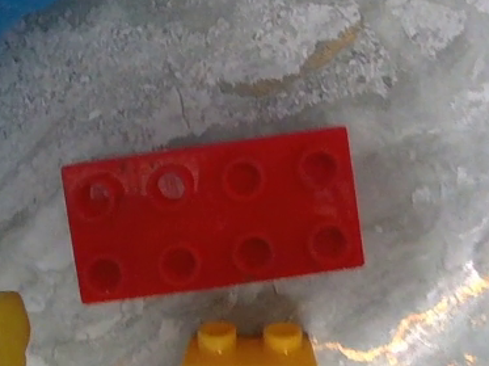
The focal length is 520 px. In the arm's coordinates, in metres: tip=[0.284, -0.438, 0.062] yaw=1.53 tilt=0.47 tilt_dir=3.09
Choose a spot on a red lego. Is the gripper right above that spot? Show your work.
Red lego: pixel (232, 213)
Spot straight below the gripper: (258, 288)
Error right in the image ≈ -0.005 m
Error up in the image ≈ 0.017 m
Image right, in the arm's axes = (cos(yaw), sin(yaw)) = (cos(1.53), sin(1.53)) = (0.041, 0.999)
Image up, in the arm's axes = (-sin(yaw), cos(yaw)) = (-0.999, 0.041)
Move = error right × image right + error up × image up = -0.005 × (0.041, 0.999) + 0.017 × (-0.999, 0.041) = (-0.017, -0.004) m
Goal = tip + move = (0.284, -0.438) + (-0.017, -0.004) = (0.267, -0.442) m
Distance to move = √((-0.017)² + (-0.004)²) = 0.017 m
Lined up (within 0.02 m)? 0.017 < 0.02, so yes
